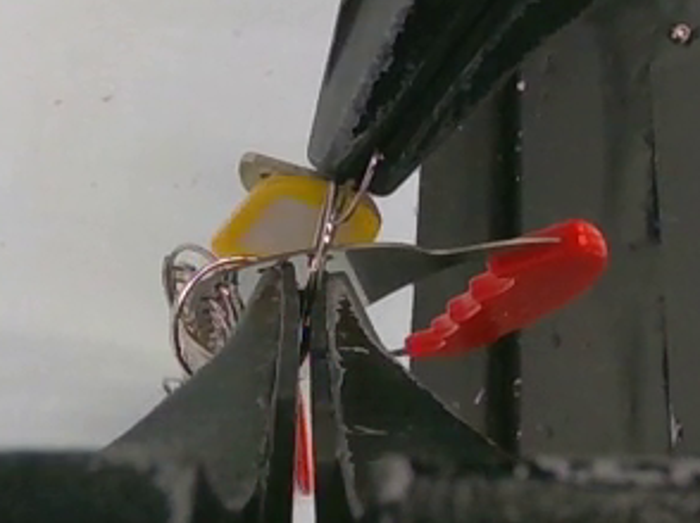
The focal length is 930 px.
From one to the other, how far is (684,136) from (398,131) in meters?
0.317

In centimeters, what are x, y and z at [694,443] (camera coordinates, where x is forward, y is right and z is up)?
(36.8, 13.2, -6.9)

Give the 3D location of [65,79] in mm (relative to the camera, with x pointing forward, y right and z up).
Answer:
(390, -123, 78)

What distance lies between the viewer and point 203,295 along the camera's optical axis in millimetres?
174

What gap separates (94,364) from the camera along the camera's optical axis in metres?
0.352

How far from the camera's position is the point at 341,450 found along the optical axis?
0.082m

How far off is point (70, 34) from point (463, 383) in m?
0.224

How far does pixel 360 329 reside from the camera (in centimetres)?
12.0

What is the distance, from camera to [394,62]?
4.74 inches

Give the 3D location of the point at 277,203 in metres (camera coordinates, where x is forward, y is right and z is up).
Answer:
(0.158, -0.013, 0.010)

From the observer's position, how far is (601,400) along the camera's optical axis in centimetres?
37.1

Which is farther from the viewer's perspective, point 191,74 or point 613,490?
point 191,74

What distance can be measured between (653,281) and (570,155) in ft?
0.209

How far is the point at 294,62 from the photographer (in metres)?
0.408

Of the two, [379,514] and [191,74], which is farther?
[191,74]

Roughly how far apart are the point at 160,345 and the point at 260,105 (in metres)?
0.113

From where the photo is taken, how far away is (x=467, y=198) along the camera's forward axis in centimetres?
40.1

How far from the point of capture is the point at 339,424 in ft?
0.294

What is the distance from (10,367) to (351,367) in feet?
0.905

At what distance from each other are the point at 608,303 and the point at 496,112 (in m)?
0.098
